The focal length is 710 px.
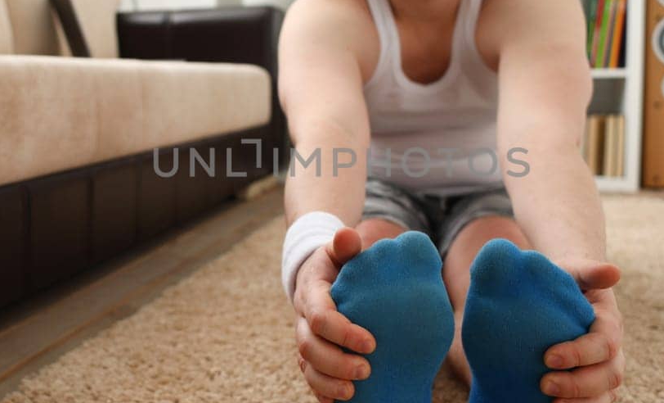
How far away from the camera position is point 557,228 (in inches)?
31.0

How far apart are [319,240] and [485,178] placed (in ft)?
1.94

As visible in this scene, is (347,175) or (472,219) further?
(472,219)

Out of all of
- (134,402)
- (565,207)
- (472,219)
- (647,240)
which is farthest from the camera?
(647,240)

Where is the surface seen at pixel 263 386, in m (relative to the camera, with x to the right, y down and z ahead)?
(-0.09, 0.25, 0.99)

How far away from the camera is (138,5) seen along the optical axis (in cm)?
349

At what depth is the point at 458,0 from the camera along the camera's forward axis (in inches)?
41.8

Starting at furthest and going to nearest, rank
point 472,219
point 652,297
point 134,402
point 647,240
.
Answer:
point 647,240, point 652,297, point 472,219, point 134,402

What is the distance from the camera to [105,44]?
97.9 inches

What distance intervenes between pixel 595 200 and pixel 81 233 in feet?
3.13

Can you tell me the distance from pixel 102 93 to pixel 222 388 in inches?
27.5

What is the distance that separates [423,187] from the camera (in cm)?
125

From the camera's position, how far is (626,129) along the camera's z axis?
2.63m

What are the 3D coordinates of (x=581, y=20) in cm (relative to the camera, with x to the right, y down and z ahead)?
(35, -25, 98)

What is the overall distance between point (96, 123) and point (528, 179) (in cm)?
89

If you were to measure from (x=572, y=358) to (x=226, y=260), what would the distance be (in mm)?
1143

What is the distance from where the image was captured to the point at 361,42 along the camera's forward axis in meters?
1.05

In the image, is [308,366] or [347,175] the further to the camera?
[347,175]

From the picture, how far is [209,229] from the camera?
6.59 feet

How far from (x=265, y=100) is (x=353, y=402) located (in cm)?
190

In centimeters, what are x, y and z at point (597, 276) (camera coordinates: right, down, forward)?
(23, 6, 63)

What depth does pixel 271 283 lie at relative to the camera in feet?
4.81

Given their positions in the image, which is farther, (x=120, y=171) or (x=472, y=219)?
(x=120, y=171)
